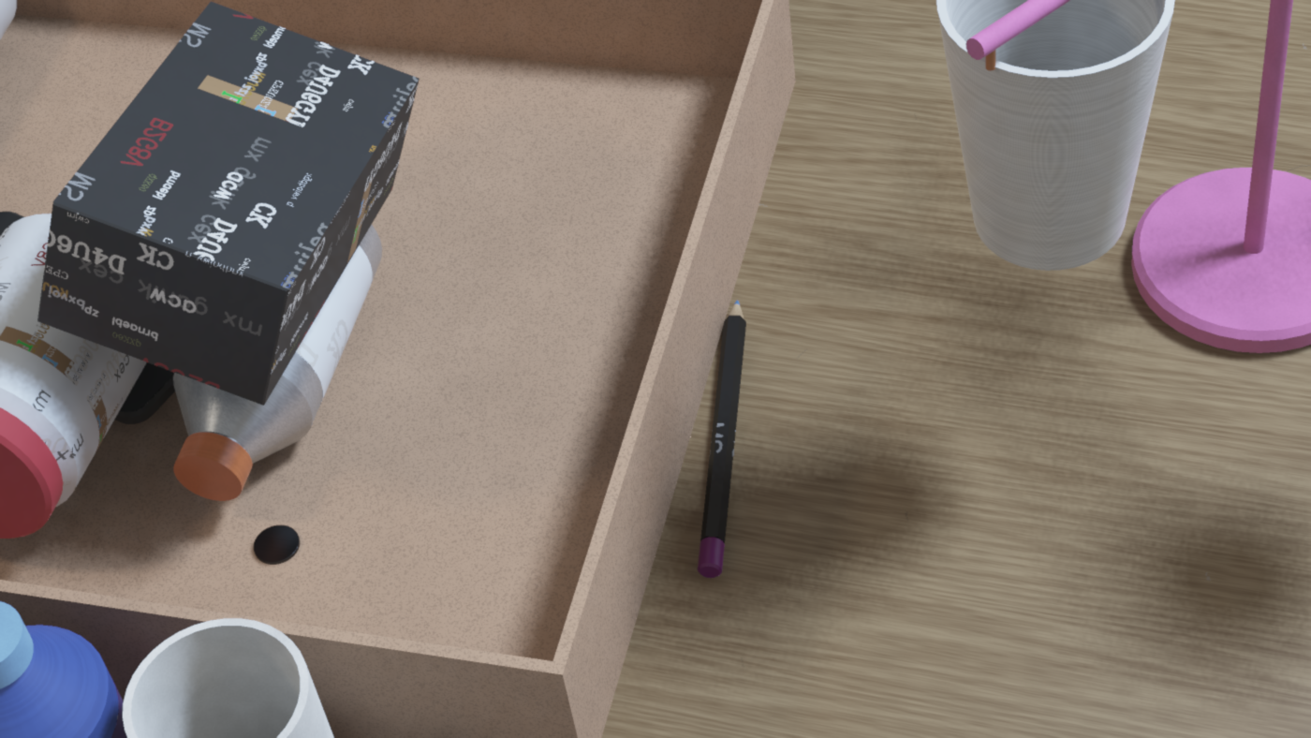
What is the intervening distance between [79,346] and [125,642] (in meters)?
0.136

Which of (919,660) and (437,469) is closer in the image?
(919,660)

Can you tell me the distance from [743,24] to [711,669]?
343 millimetres

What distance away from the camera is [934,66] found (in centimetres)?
119.5

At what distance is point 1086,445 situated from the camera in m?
1.034

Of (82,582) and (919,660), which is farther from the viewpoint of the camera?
(82,582)

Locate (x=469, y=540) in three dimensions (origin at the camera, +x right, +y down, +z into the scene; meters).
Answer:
(-0.078, 0.072, 1.031)

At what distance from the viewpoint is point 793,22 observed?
1226mm

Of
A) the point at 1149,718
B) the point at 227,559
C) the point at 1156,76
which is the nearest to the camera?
the point at 1156,76

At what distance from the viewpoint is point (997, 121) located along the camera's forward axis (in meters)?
0.852

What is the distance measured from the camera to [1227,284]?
1.065 metres

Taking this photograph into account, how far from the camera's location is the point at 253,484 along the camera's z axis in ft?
3.490

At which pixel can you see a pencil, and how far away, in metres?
[722, 445], 1.042 metres

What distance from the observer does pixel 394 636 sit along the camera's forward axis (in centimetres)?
100.3

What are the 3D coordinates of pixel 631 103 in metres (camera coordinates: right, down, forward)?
(-0.012, -0.129, 1.196)

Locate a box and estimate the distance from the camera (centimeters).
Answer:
[226,202], 96.8 centimeters

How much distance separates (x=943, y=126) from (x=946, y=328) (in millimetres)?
128

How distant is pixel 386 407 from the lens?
1084 millimetres

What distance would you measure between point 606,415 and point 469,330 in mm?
84
